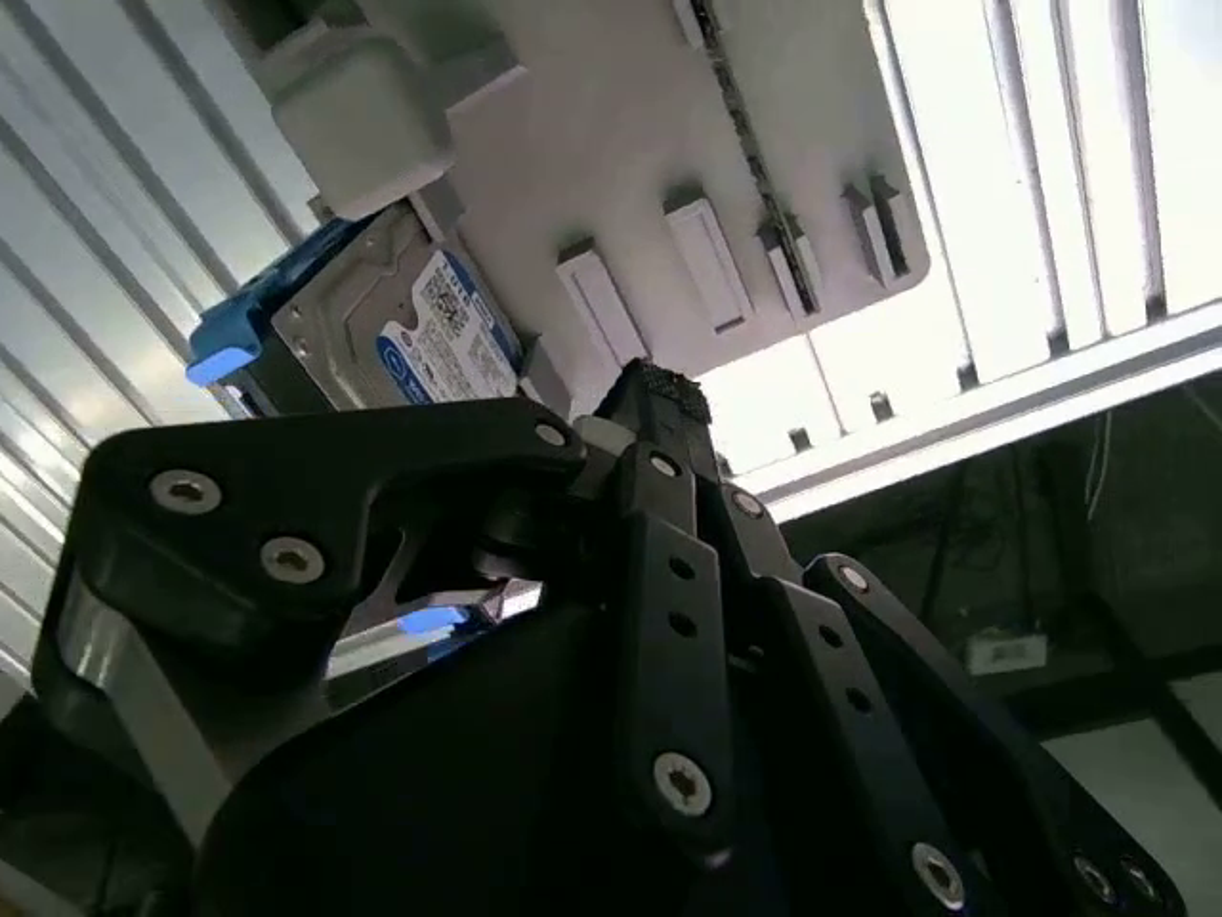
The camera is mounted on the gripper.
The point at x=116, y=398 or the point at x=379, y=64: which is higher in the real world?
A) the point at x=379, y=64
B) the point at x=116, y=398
A) the point at x=379, y=64
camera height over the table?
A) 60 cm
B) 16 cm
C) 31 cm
C) 31 cm
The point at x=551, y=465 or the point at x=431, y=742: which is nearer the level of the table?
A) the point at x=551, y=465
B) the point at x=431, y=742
A) the point at x=551, y=465
